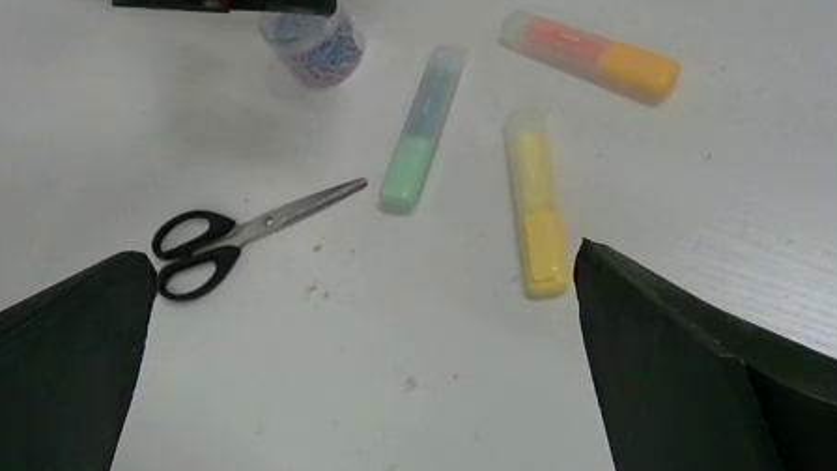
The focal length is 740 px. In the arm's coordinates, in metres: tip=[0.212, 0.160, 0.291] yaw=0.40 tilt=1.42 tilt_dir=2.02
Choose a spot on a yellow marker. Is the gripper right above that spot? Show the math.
Yellow marker: pixel (527, 144)
Going straight down, the gripper lands at: (560, 467)
Error right in the picture ≈ 0.005 m, ignoring height (the point only appears left of the landing spot because of the viewpoint)
Error up in the picture ≈ 0.181 m
Picture right, in the arm's axes = (cos(yaw), sin(yaw)) = (cos(0.40), sin(0.40)) = (0.921, 0.389)
Picture up, in the arm's axes = (-sin(yaw), cos(yaw)) = (-0.389, 0.921)
Move = error right × picture right + error up × picture up = 0.005 × (0.921, 0.389) + 0.181 × (-0.389, 0.921) = (-0.066, 0.169) m
Target = tip + move = (0.212, 0.160) + (-0.066, 0.169) = (0.146, 0.329) m
Distance to move = √((-0.066)² + 0.169²) = 0.181 m
Lined up (within 0.02 m)? 0.181 ≥ 0.02, so no
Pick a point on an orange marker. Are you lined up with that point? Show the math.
Orange marker: pixel (619, 68)
Going straight down, the gripper lands at: (560, 467)
Error right in the picture ≈ 0.066 m
Error up in the picture ≈ 0.218 m
Picture right, in the arm's axes = (cos(yaw), sin(yaw)) = (cos(0.40), sin(0.40)) = (0.921, 0.389)
Picture up, in the arm's axes = (-sin(yaw), cos(yaw)) = (-0.389, 0.921)
Move = error right × picture right + error up × picture up = 0.066 × (0.921, 0.389) + 0.218 × (-0.389, 0.921) = (-0.024, 0.226) m
Target = tip + move = (0.212, 0.160) + (-0.024, 0.226) = (0.188, 0.386) m
Distance to move = √((-0.024)² + 0.226²) = 0.227 m
Lined up (within 0.02 m)? 0.227 ≥ 0.02, so no
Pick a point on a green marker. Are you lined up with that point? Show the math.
Green marker: pixel (415, 148)
Going straight down, the gripper lands at: (560, 467)
Error right in the picture ≈ -0.067 m
Error up in the picture ≈ 0.197 m
Picture right, in the arm's axes = (cos(yaw), sin(yaw)) = (cos(0.40), sin(0.40)) = (0.921, 0.389)
Picture up, in the arm's axes = (-sin(yaw), cos(yaw)) = (-0.389, 0.921)
Move = error right × picture right + error up × picture up = -0.067 × (0.921, 0.389) + 0.197 × (-0.389, 0.921) = (-0.138, 0.155) m
Target = tip + move = (0.212, 0.160) + (-0.138, 0.155) = (0.074, 0.315) m
Distance to move = √((-0.138)² + 0.155²) = 0.208 m
Lined up (within 0.02 m)? 0.208 ≥ 0.02, so no
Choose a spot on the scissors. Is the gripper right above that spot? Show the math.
Scissors: pixel (217, 247)
Going straight down, the gripper lands at: (560, 467)
Error right in the picture ≈ -0.209 m
Error up in the picture ≈ 0.151 m
Picture right, in the arm's axes = (cos(yaw), sin(yaw)) = (cos(0.40), sin(0.40)) = (0.921, 0.389)
Picture up, in the arm's axes = (-sin(yaw), cos(yaw)) = (-0.389, 0.921)
Move = error right × picture right + error up × picture up = -0.209 × (0.921, 0.389) + 0.151 × (-0.389, 0.921) = (-0.251, 0.058) m
Target = tip + move = (0.212, 0.160) + (-0.251, 0.058) = (-0.039, 0.218) m
Distance to move = √((-0.251)² + 0.058²) = 0.258 m
Lined up (within 0.02 m)? 0.258 ≥ 0.02, so no
